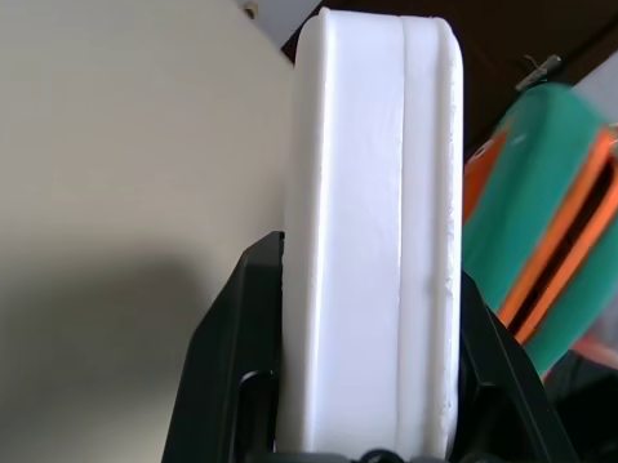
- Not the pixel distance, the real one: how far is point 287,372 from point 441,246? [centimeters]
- 3.1 centimetres
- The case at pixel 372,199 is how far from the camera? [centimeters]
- 8.1 centimetres
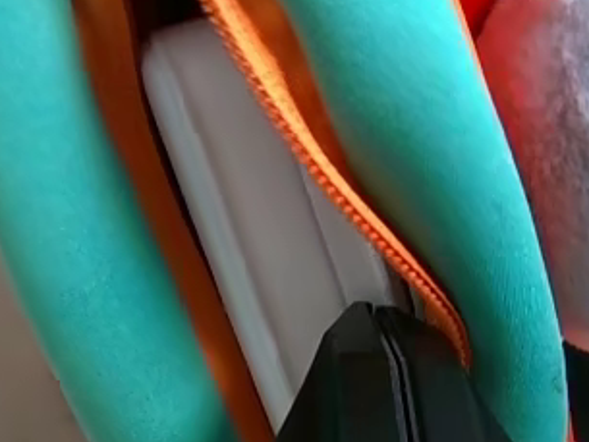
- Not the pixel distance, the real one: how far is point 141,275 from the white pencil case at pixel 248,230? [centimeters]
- 1.8 centimetres
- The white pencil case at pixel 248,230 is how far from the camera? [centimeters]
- 11.9 centimetres
